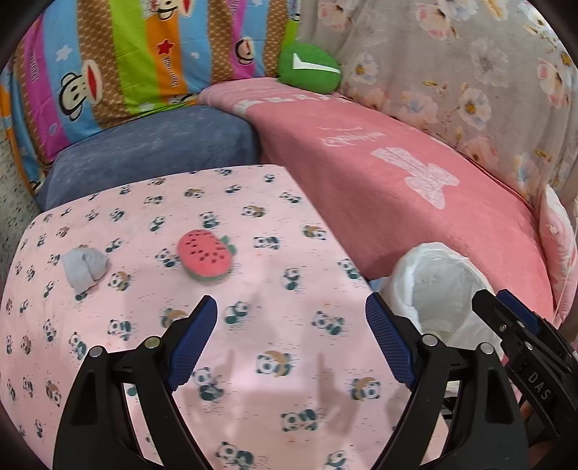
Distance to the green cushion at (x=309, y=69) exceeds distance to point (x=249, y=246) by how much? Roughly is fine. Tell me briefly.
Close to 63 cm.

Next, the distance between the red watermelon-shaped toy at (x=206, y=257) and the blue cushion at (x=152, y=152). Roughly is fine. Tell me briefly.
Around 46 cm.

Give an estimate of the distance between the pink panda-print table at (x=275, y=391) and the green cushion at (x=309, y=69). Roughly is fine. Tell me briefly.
Around 128 cm.

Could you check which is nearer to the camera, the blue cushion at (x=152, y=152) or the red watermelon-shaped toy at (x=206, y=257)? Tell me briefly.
The red watermelon-shaped toy is closest.

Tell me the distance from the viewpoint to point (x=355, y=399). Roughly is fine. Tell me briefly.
That's 18 cm.

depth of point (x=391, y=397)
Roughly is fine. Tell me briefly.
Approximately 18 cm.

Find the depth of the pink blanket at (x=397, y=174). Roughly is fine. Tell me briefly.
The camera is 43 cm from the pink blanket at (x=397, y=174).

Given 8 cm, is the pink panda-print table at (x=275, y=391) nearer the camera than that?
No

